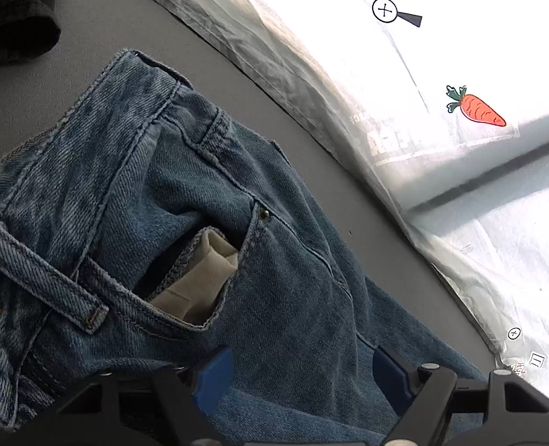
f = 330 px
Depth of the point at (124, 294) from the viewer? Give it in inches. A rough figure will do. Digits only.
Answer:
4
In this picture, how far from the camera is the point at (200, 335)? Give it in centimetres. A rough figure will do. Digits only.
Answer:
14
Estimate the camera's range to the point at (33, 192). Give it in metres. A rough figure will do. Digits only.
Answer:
0.10
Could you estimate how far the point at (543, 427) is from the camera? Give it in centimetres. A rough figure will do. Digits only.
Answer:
4
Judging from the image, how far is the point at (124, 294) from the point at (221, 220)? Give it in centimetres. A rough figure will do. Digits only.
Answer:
6
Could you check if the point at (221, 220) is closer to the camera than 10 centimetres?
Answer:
No.
